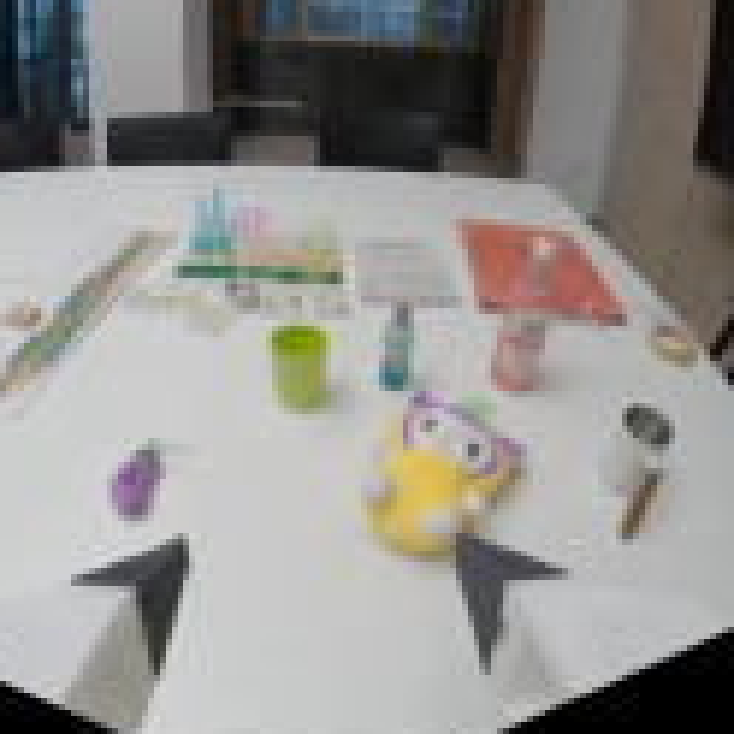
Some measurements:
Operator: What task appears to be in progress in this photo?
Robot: A two-armed gripper setup appears to be positioned to handle objects on a table, although nothing is visibly being grasped.
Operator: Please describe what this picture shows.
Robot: The picture shows two dark-tipped grippers over a white table that holds a plush toy, bottles, a cup, a mug and various other items, with chairs in the background.
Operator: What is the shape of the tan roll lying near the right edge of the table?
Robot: It is ring-shaped.
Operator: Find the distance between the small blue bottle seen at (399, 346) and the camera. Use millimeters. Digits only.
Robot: 651
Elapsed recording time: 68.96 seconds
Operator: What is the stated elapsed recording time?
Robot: The stated elapsed recording time is 68.96 seconds.
